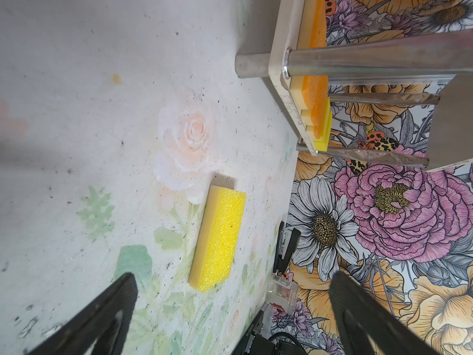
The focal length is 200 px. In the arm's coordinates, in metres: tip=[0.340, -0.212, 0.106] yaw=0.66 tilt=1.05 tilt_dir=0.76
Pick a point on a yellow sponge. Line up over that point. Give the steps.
Yellow sponge: pixel (221, 224)
Going straight down, the gripper lands at: (113, 219)
Error right in the picture ≈ 0.105 m
Error up in the picture ≈ -0.062 m
Picture right, in the arm's axes = (cos(yaw), sin(yaw)) = (cos(0.66), sin(0.66)) = (0.790, 0.613)
Picture up, in the arm's axes = (-sin(yaw), cos(yaw)) = (-0.613, 0.790)
Move = error right × picture right + error up × picture up = 0.105 × (0.790, 0.613) + (-0.062) × (-0.613, 0.790) = (0.121, 0.015) m
Goal = tip + move = (0.340, -0.212) + (0.121, 0.015) = (0.461, -0.197) m
Length of the move = √(0.121² + 0.015²) = 0.122 m
Lined up to begin with (within 0.02 m)? 0.122 ≥ 0.02, so no
